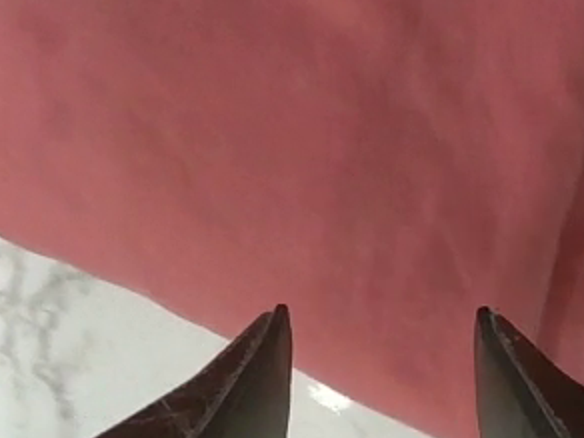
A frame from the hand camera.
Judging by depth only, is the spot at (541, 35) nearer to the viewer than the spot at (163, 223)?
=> yes
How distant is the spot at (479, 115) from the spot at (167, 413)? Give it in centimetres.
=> Between the spot at (167, 413) and the spot at (479, 115), the distance is 11.2 cm.
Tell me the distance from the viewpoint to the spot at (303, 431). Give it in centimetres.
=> The spot at (303, 431) is at a depth of 24.8 cm.
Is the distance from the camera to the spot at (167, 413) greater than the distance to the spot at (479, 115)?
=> no
